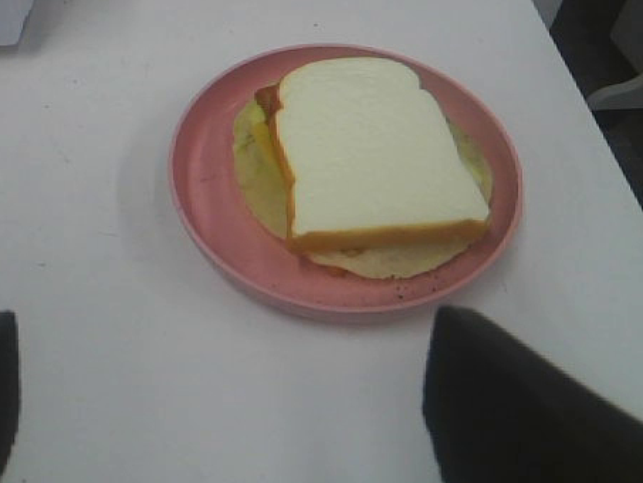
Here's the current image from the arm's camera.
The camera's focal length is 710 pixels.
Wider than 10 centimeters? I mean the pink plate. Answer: yes
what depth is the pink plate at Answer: 42.9 centimeters
